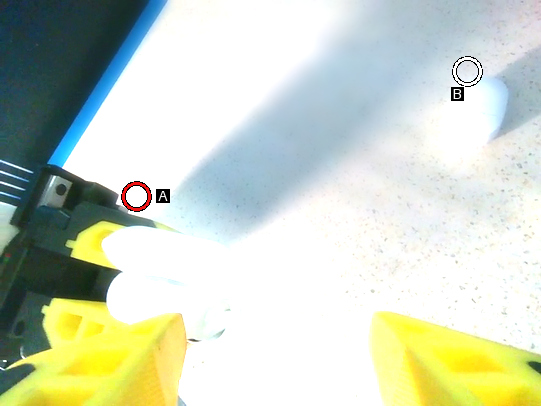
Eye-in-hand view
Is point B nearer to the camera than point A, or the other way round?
point B
